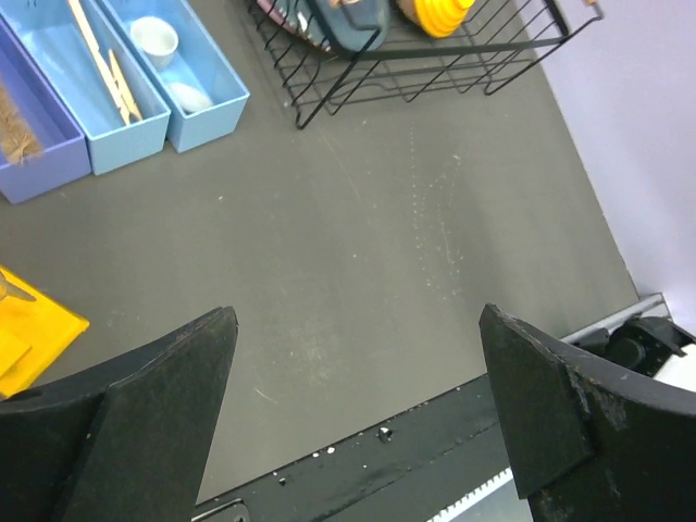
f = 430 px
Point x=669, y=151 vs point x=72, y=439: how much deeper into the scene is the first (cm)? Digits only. 68
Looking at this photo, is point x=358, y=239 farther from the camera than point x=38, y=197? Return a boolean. true
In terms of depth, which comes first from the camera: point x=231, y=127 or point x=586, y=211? point x=231, y=127
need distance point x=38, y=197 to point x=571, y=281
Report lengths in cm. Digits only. 72
